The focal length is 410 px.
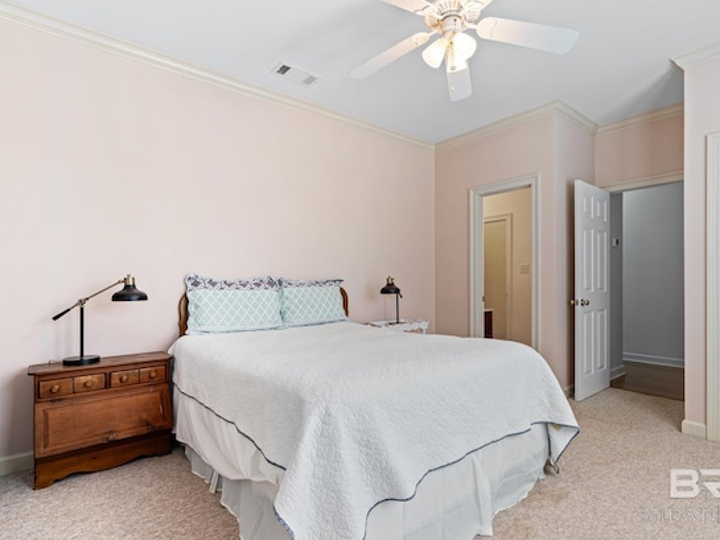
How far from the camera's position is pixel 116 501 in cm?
215

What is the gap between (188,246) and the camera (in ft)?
10.4

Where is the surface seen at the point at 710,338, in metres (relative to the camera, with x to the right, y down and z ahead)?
(2.48, 0.49, 2.77)

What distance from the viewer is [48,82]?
2.66 metres

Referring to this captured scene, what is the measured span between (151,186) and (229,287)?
0.90 m

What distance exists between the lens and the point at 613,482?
7.14 ft

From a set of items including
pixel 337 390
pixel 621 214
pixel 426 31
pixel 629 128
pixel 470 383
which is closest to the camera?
pixel 337 390

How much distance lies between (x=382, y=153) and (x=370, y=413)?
11.4 ft

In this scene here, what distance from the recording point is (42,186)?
2.62 metres

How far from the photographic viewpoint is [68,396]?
2.37 meters

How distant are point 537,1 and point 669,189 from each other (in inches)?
160

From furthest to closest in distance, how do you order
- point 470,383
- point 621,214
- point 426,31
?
point 621,214
point 426,31
point 470,383

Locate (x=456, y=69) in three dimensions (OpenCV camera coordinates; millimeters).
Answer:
(535, -1105, 2240)

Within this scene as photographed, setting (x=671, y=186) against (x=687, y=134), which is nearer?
(x=687, y=134)

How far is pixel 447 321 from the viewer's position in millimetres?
4754

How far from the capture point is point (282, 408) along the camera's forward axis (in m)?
1.61

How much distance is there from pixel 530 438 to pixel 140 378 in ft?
7.67

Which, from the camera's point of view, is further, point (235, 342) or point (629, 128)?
point (629, 128)

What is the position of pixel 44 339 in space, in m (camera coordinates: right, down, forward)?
(-1.94, 0.43, 2.61)

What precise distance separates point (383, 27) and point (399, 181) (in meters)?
2.08

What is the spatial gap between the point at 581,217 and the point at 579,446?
2101mm

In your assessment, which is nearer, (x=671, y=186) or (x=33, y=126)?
(x=33, y=126)

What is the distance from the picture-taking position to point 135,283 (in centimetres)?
290
